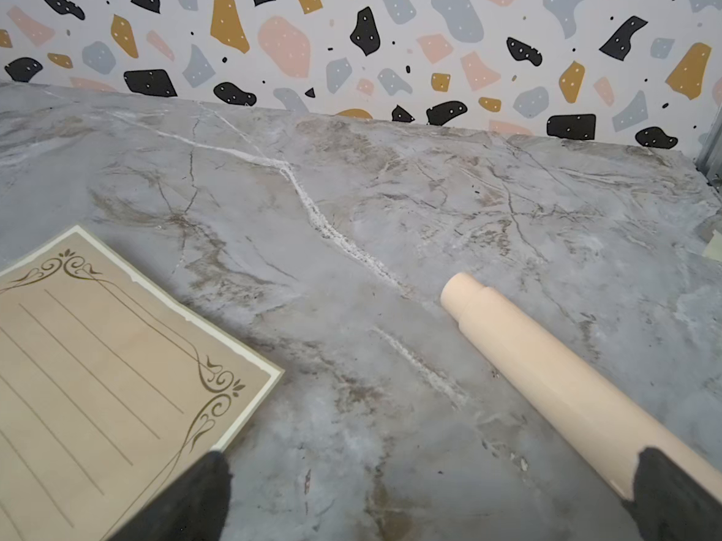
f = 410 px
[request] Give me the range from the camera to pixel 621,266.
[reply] ~10.9 in
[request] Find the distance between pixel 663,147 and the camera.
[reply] ~16.6 in
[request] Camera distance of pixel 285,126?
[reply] ~17.6 in
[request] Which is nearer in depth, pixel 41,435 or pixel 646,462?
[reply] pixel 646,462
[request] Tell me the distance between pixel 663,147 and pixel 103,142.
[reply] ~23.2 in
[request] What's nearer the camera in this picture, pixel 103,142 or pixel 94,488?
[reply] pixel 94,488
